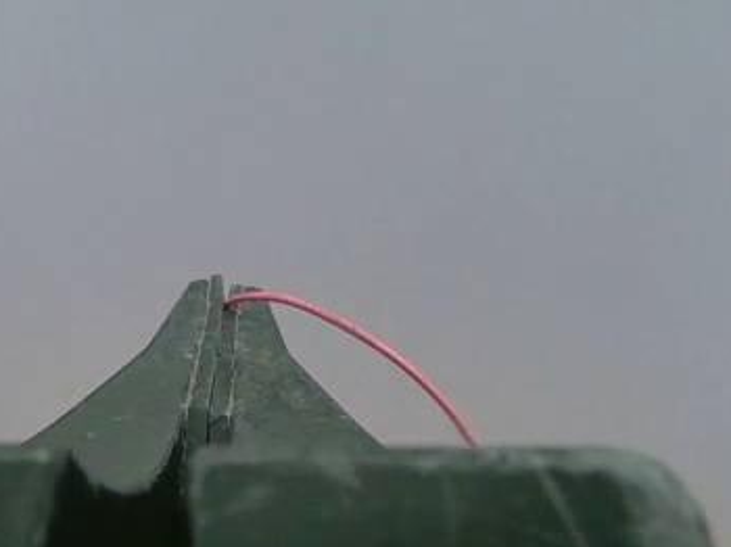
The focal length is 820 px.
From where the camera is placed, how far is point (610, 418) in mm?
740

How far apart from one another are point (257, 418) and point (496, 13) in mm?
552

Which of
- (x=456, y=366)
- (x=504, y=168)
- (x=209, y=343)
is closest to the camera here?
(x=209, y=343)

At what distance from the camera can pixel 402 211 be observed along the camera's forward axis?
63.7 cm

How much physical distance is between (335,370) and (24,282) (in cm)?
25.8

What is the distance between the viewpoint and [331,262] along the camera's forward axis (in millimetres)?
643

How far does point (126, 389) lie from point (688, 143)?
2.085 ft

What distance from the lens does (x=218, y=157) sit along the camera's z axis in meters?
0.596

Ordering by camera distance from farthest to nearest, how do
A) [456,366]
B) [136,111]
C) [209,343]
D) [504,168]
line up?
[456,366] > [504,168] > [136,111] > [209,343]

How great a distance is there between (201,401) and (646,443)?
724 mm

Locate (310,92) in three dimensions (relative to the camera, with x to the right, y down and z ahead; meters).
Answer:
(-0.041, -0.132, 0.589)

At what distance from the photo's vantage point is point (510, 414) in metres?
0.722

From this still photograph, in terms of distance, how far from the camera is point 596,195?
2.162ft

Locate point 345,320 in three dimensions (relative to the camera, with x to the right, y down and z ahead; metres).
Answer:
(-0.017, 0.036, 0.650)

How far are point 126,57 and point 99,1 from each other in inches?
1.69

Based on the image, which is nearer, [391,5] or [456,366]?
[391,5]

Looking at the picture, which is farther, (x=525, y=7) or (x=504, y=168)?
(x=504, y=168)

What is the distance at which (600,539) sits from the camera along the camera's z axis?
34 millimetres

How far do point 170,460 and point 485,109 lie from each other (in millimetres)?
571

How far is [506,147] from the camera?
63.1 cm

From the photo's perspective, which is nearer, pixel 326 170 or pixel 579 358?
pixel 326 170

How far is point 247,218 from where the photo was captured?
0.618 metres

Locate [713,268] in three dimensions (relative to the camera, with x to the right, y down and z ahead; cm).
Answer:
(28.0, -0.6, 70.3)
